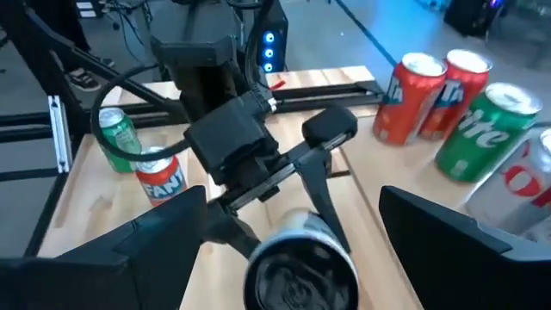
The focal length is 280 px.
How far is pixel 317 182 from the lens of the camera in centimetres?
21.8

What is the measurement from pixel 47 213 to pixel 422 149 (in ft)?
2.093

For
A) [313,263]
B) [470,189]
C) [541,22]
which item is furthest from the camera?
[541,22]

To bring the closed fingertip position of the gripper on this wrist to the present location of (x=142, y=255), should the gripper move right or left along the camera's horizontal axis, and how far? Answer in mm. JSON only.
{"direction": "left", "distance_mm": 40}

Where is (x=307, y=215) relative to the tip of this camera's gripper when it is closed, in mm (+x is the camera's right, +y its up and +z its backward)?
(15, -29, -101)

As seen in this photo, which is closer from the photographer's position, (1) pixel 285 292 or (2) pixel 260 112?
(1) pixel 285 292

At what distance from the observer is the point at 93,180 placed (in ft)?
1.780

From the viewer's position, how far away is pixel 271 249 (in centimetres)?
15.9

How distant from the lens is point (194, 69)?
20.8 centimetres

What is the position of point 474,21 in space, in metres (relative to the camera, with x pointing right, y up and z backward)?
(2.128, 1.386, -2.918)

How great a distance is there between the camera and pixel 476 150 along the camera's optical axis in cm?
33.1

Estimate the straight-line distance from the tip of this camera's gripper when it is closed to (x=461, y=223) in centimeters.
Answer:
5.3

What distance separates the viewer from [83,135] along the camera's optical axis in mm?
629

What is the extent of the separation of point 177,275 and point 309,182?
0.149 meters

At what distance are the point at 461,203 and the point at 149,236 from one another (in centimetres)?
39.6

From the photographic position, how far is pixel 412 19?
3298mm

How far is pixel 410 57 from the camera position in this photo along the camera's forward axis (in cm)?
36.1

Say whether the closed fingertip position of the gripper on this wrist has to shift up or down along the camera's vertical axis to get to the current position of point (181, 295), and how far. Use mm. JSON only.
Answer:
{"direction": "down", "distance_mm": 25}

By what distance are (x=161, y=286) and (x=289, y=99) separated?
0.671 metres

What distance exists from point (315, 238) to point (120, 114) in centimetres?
47.1

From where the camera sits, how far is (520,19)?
281.3 centimetres

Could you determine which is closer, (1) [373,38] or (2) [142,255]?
(2) [142,255]

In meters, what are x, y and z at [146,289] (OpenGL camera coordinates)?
(-0.030, -0.032, -0.065)

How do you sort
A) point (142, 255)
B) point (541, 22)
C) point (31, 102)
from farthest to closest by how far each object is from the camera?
point (541, 22) > point (31, 102) > point (142, 255)

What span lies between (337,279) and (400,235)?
2.87 inches

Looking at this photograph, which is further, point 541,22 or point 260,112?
point 541,22

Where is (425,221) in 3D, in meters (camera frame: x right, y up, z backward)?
(0.044, -0.020, -0.080)
